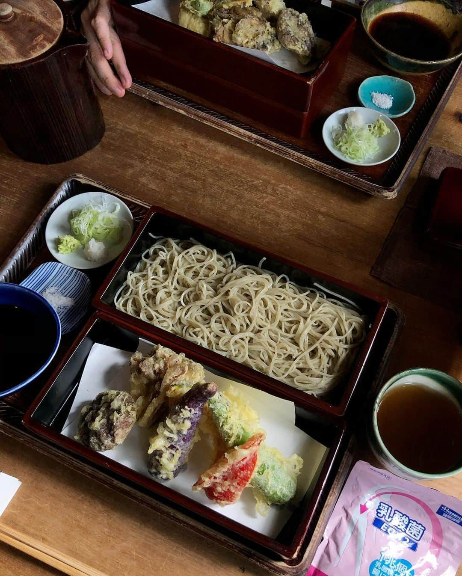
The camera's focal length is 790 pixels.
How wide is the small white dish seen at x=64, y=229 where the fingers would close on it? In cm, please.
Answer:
7 centimetres
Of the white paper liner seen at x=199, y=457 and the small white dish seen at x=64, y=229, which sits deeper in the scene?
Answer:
the small white dish
